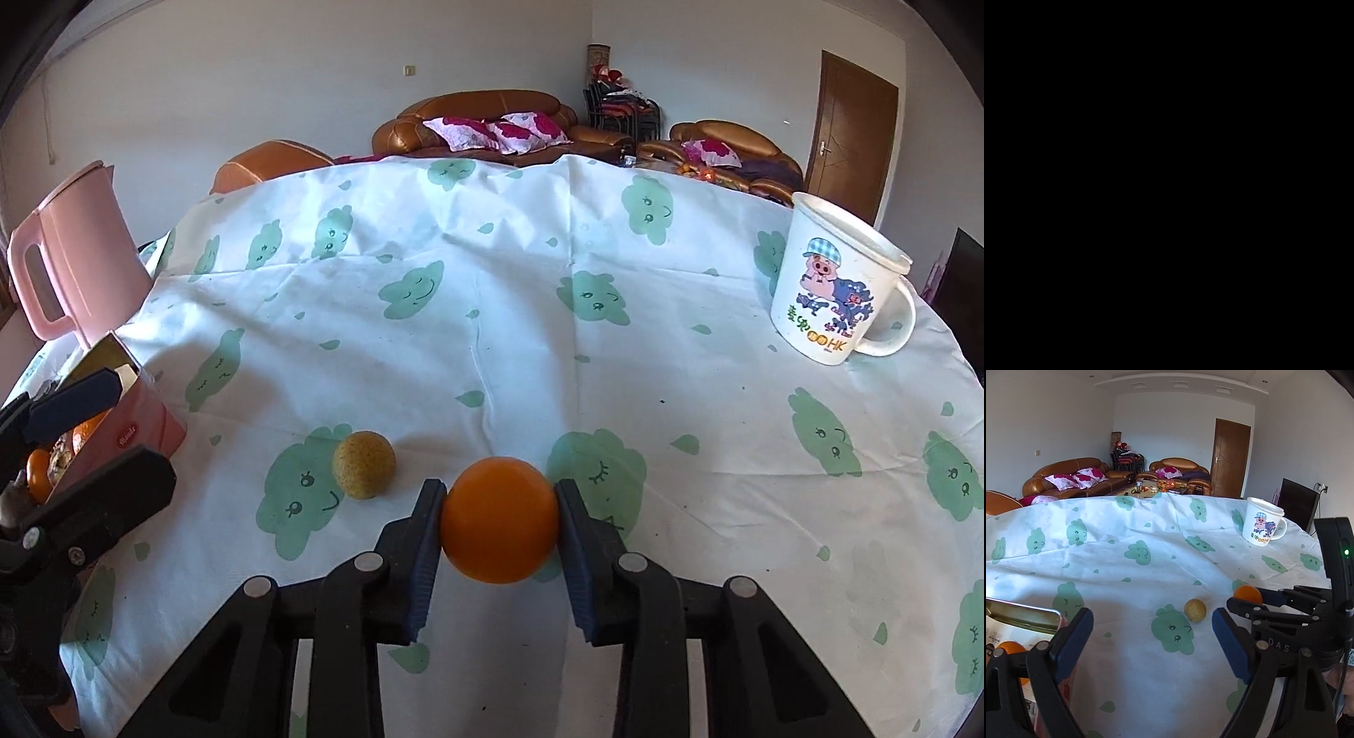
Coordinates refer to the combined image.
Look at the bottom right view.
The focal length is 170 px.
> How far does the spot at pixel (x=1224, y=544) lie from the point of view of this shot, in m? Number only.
0.351
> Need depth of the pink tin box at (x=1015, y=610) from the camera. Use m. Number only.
0.120
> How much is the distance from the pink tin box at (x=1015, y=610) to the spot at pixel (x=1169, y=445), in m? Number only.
4.431
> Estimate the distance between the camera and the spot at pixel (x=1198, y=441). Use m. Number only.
3.488
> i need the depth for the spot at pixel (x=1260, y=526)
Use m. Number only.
0.349
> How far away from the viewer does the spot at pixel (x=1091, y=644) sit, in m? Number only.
0.144
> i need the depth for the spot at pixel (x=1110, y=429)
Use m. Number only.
3.398
